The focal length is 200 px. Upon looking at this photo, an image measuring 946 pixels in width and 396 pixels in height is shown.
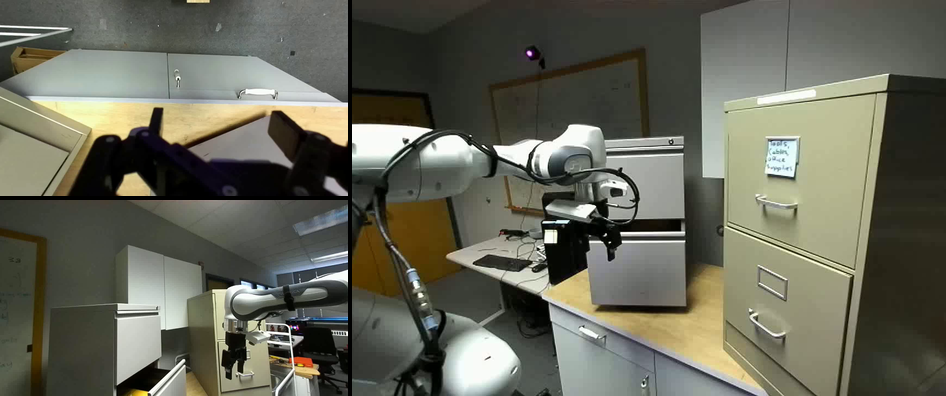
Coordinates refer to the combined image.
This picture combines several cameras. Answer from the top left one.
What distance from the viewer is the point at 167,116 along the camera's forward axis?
66.4 cm

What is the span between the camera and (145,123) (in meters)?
0.67

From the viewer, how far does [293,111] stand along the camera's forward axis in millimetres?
698

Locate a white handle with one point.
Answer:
[259,91]

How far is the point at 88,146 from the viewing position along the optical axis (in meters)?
0.70
